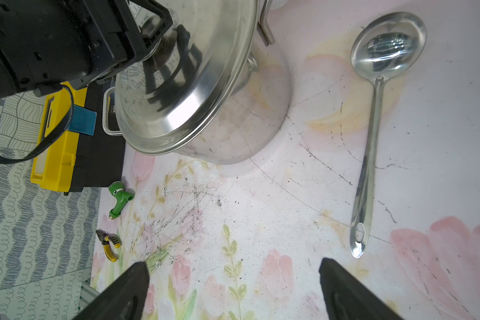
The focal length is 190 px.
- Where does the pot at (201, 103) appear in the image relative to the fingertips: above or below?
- above
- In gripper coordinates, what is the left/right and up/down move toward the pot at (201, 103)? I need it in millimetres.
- left 34 millimeters; up 52 millimeters
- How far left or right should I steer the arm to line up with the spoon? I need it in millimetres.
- right 189 millimeters
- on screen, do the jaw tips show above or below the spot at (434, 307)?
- above
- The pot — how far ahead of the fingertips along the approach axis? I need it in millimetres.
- 143 millimeters
